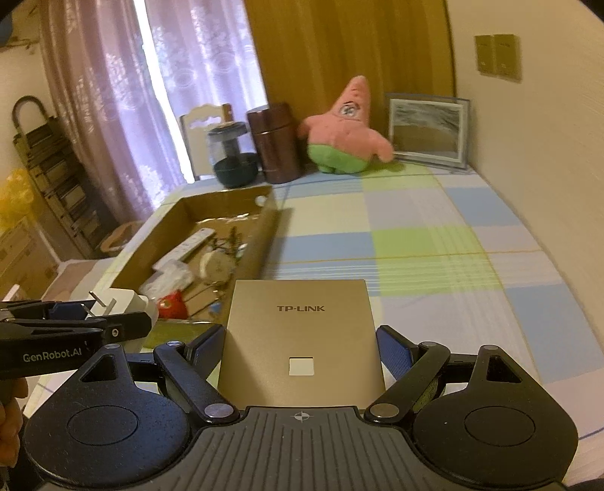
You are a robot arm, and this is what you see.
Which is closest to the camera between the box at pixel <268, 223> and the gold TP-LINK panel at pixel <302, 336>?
the gold TP-LINK panel
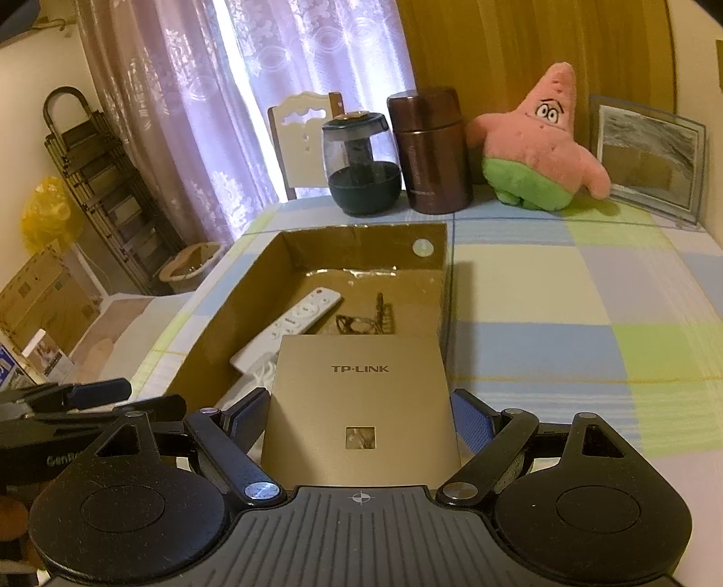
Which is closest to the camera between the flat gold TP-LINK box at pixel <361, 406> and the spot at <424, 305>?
the flat gold TP-LINK box at pixel <361, 406>
